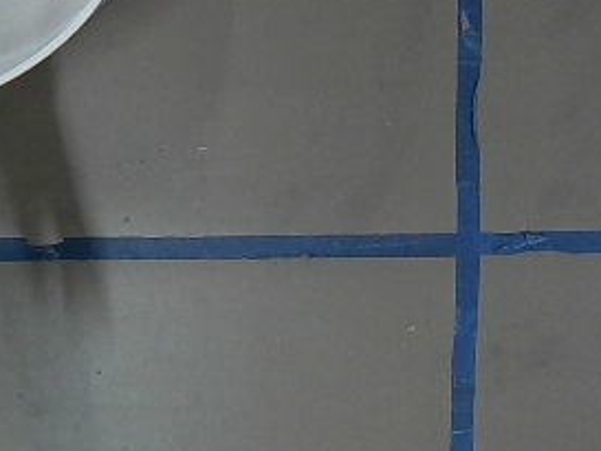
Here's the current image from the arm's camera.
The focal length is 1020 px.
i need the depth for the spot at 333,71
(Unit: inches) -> 17.0 in
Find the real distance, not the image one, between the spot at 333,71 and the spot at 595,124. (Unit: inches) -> 4.4 in
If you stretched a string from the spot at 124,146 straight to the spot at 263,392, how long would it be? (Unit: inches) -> 4.9 in
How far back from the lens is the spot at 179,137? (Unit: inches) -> 17.2 in
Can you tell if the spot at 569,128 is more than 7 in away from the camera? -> yes
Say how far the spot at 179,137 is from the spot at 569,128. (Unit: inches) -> 6.5 in
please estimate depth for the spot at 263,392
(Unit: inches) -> 17.8 in
